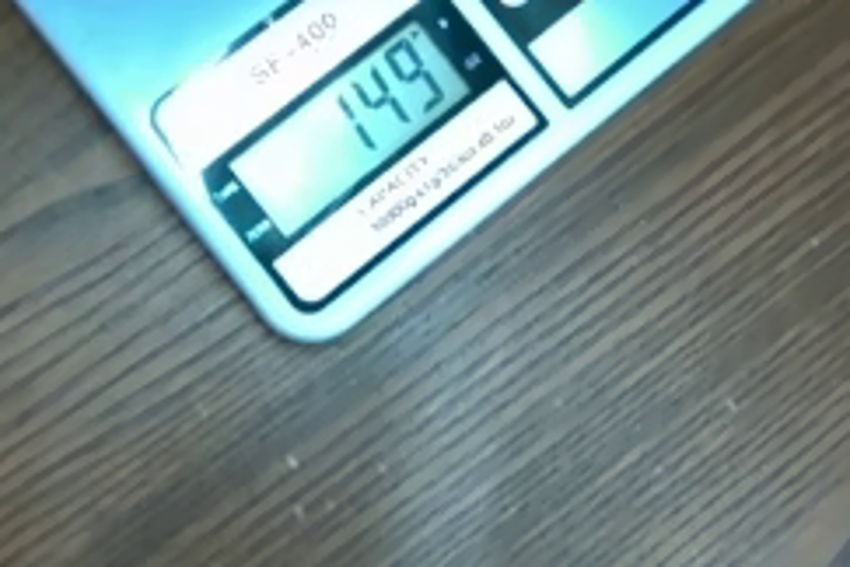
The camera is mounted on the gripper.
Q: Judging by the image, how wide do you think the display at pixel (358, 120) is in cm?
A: 2.2 cm
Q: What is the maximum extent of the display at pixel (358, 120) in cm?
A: 5.1 cm
